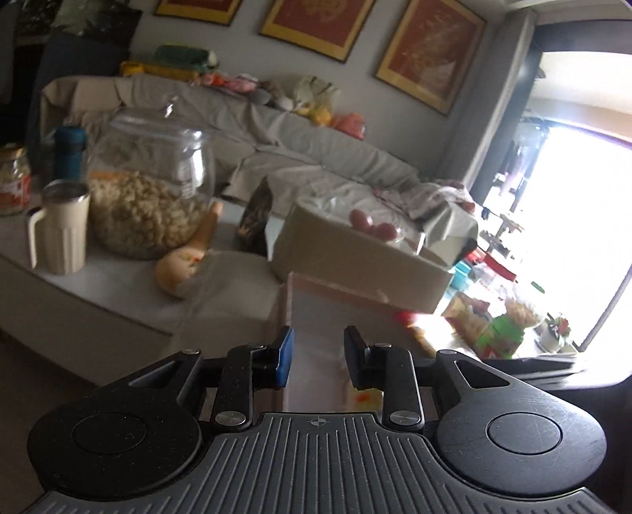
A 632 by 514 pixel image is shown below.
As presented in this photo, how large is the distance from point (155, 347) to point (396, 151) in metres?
2.159

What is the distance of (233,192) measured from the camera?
132.2cm

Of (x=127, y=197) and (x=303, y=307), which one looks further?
(x=127, y=197)

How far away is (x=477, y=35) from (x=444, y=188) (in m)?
1.593

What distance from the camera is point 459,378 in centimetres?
7.4

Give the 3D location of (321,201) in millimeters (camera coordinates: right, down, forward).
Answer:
(7, -81, 395)

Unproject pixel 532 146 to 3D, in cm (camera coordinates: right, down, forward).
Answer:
(224.6, -119.5, 229.5)

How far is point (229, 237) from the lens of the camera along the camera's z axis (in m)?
0.703

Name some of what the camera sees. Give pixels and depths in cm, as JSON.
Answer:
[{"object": "pink tray", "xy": [316, 301], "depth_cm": 28.4}]

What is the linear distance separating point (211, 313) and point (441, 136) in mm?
2373

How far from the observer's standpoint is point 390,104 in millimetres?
1964

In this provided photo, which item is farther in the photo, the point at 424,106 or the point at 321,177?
the point at 424,106

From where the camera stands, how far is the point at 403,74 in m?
1.855

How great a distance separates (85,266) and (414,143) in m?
2.258

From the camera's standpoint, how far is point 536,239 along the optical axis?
2651mm

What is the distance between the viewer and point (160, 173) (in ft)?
1.514

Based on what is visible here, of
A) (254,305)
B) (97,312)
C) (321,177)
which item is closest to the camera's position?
(254,305)

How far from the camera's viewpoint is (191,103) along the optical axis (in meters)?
1.645
